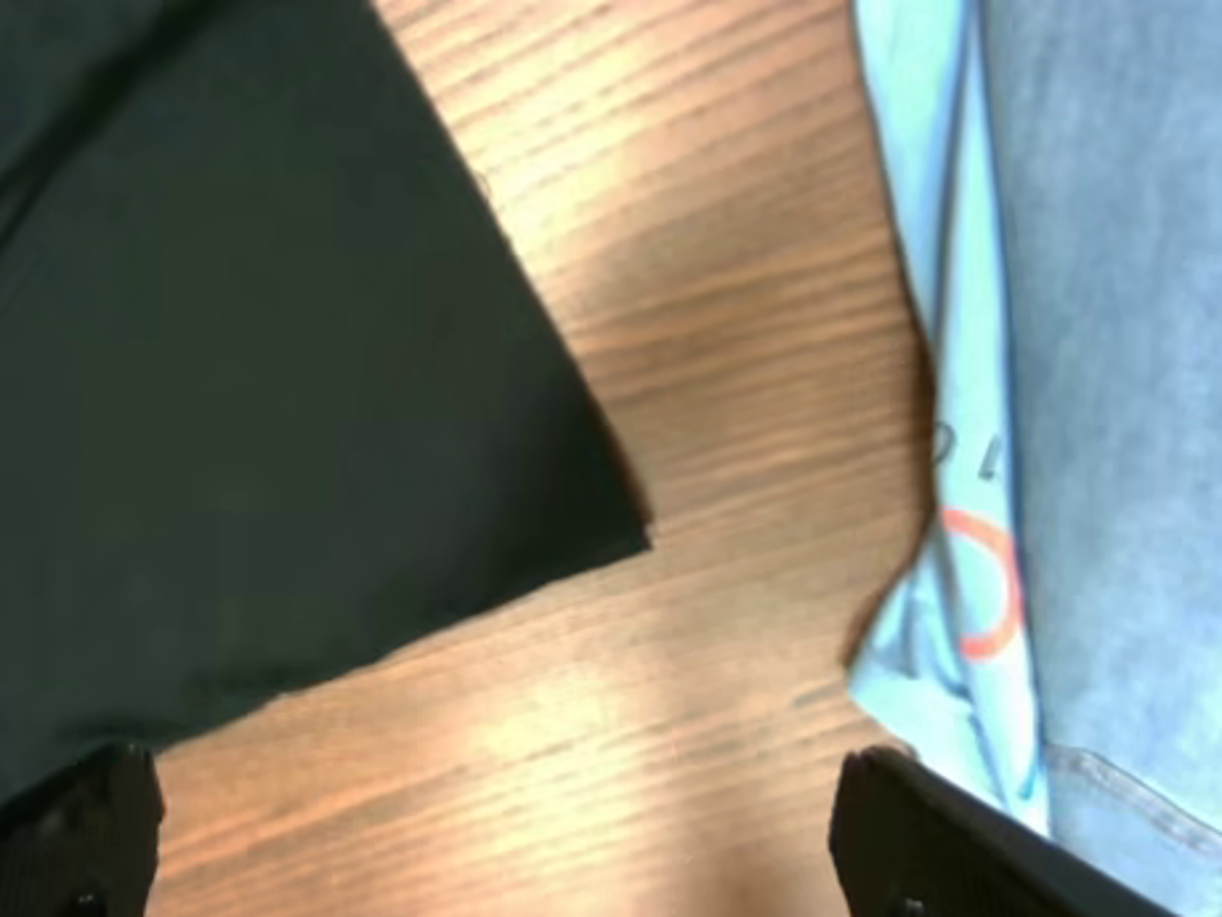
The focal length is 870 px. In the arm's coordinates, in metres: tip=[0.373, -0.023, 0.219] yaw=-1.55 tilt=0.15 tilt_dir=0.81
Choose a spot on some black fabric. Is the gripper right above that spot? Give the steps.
Black fabric: at (126, 429)
Going straight down, the gripper lands at: (564, 370)
Offset right in the picture ~ -0.172 m
Offset up in the picture ~ -0.029 m
Picture right, in the arm's axes = (cos(yaw), sin(yaw)) = (cos(-1.55), sin(-1.55)) = (0.021, -1.000)
Picture up, in the arm's axes = (-sin(yaw), cos(yaw)) = (1.000, 0.021)
Move = offset right * picture right + offset up * picture up = -0.172 * (0.021, -1.000) + (-0.029) * (1.000, 0.021) = (-0.033, 0.171) m
Target = tip + move = (0.373, -0.023) + (-0.033, 0.171) = (0.340, 0.148) m
Length of the move = sqrt((-0.033)**2 + 0.171**2) = 0.174 m
Lined up (within 0.02 m)? 0.174 >= 0.02, so no
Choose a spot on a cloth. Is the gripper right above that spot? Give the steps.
Cloth: at (941, 673)
Going straight down, the gripper lands at: (564, 370)
Offset right in the picture ~ 0.138 m
Offset up in the picture ~ -0.099 m
Picture right, in the arm's axes = (cos(yaw), sin(yaw)) = (cos(-1.55), sin(-1.55)) = (0.021, -1.000)
Picture up, in the arm's axes = (-sin(yaw), cos(yaw)) = (1.000, 0.021)
Move = offset right * picture right + offset up * picture up = 0.138 * (0.021, -1.000) + (-0.099) * (1.000, 0.021) = (-0.096, -0.140) m
Target = tip + move = (0.373, -0.023) + (-0.096, -0.140) = (0.277, -0.163) m
Length of the move = sqrt((-0.096)**2 + (-0.140)**2) = 0.170 m
Lined up (within 0.02 m)? 0.170 >= 0.02, so no
